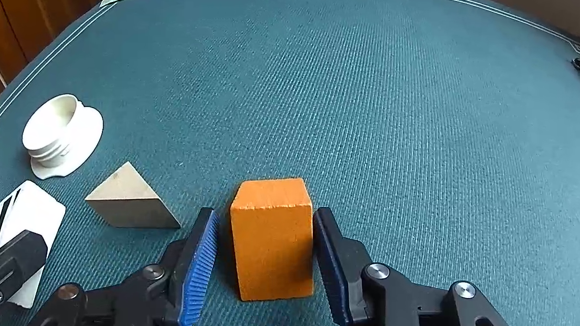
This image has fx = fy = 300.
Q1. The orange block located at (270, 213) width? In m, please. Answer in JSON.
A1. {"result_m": 0.029}

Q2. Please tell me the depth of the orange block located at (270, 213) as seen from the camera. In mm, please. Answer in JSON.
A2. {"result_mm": 105}

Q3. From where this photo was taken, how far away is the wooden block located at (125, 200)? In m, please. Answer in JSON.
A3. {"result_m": 0.110}

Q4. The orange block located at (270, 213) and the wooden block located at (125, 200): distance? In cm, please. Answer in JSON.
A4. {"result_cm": 5.9}

